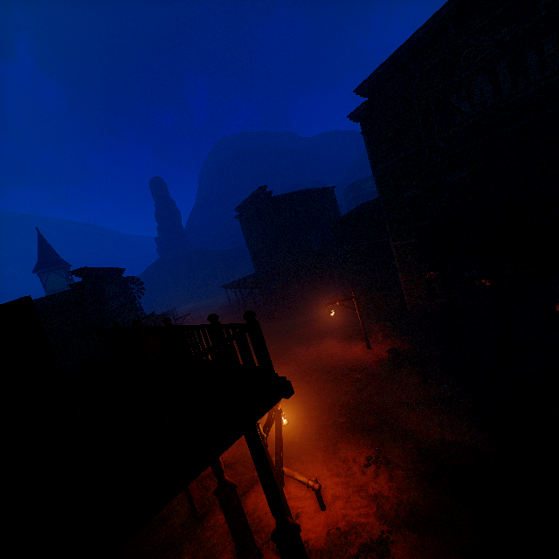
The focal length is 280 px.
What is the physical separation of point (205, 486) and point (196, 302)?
57.4 metres

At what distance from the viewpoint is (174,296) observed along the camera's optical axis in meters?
71.3

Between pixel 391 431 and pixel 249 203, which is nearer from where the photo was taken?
pixel 391 431

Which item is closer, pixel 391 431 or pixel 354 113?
pixel 391 431

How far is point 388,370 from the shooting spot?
491 inches

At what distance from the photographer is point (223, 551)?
19.3 ft

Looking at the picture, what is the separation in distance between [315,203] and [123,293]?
20459 millimetres

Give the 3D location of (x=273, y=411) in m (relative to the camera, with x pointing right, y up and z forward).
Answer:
(-0.13, -3.14, 6.63)

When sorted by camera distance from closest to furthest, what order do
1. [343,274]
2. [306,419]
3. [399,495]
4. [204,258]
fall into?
[399,495]
[306,419]
[343,274]
[204,258]

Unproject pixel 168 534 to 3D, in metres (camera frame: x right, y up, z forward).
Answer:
(-2.66, -6.09, 6.67)

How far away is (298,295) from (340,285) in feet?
18.2

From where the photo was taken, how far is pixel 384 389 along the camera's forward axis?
1133 centimetres

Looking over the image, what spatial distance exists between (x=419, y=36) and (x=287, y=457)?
52.4 feet

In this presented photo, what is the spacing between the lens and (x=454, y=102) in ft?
34.6

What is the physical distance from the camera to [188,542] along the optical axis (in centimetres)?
632

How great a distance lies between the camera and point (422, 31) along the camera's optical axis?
10.4 m

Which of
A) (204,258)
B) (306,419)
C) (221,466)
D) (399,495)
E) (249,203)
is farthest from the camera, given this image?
(204,258)

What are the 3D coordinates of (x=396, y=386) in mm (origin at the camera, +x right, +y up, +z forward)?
(4697, -4310, 11258)

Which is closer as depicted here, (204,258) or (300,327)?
(300,327)

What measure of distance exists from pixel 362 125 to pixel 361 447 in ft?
47.5

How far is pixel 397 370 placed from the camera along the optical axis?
40.3ft

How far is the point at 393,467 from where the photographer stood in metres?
7.75

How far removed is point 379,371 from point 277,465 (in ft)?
26.7
